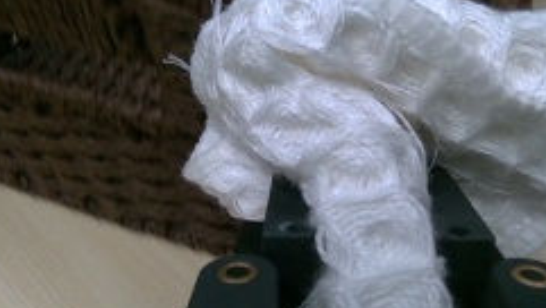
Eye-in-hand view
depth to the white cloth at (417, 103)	0.08 m
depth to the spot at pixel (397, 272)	0.07 m
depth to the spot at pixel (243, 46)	0.08 m
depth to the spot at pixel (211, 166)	0.10 m
